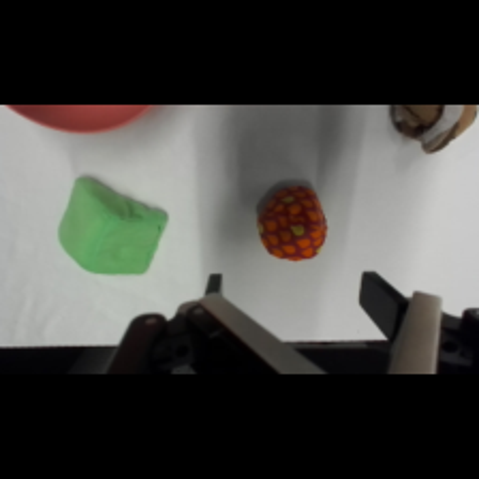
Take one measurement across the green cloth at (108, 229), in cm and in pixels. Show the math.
Actual span ~ 7.7 cm
Opposite edges: (91, 269), (123, 199)
Span in pixels = sqrt((123 - 91)**2 + (269 - 199)**2) = 77 px
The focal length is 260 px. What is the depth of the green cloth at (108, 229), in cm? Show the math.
Depth = focal length * actual span / span in pixels = 260 * 7.7 / 77 = 26.0 cm
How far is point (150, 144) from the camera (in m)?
0.26
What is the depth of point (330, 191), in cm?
27.3
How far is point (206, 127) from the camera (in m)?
0.25
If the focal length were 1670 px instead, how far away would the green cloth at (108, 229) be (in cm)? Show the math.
Depth = focal length * actual span / span in pixels = 1670 * 7.7 / 77 = 167.0 cm
